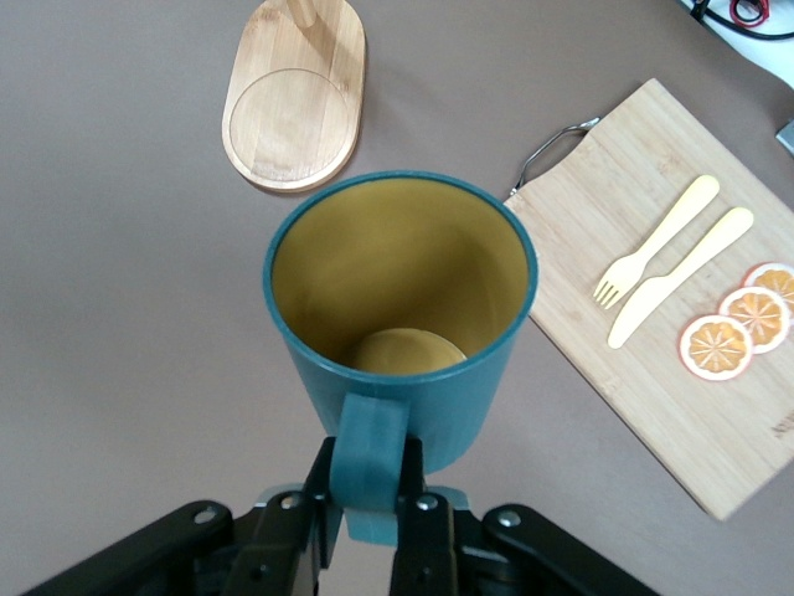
(1) How much jaw opening does the teal handle require?
Solution: 1.8 centimetres.
(2) In terms of distance to the camera, which is greater: the teal handle or the cup?
Solution: The cup.
